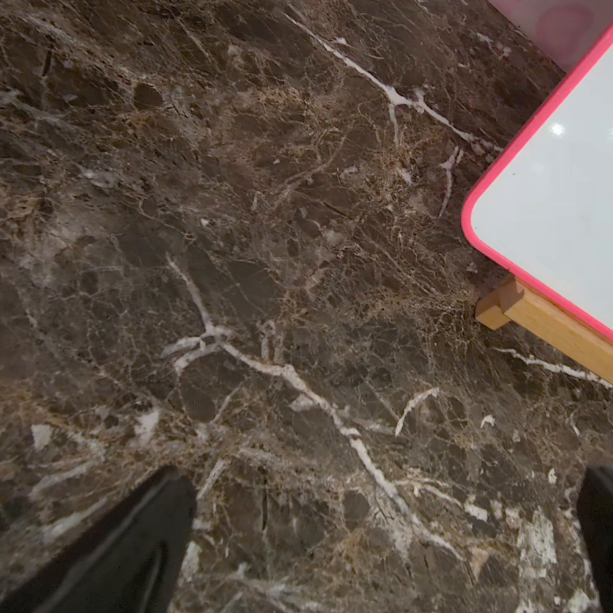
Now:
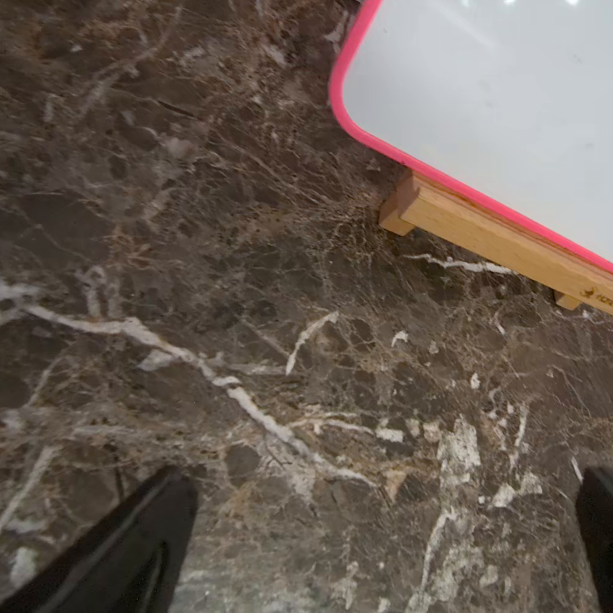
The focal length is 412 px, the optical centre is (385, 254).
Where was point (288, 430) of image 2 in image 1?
[393, 487]
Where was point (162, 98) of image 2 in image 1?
[326, 200]
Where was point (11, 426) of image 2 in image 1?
[200, 436]
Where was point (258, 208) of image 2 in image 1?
[384, 291]
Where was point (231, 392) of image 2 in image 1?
[352, 442]
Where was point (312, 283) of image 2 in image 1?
[420, 360]
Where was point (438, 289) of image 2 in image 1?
[521, 382]
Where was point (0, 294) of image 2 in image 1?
[207, 331]
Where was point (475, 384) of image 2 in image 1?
[552, 479]
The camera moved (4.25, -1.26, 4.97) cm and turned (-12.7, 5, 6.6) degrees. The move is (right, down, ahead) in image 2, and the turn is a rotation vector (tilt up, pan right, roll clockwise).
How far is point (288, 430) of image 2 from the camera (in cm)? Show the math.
Match in image 1: (393, 487)
Lens distortion: small, but non-square pixels can throw off triangulation
Estimated depth ≈ 20.4 cm
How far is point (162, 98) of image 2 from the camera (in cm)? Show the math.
Match in image 1: (326, 200)
Lens distortion: small, but non-square pixels can throw off triangulation
Estimated depth ≈ 20.6 cm
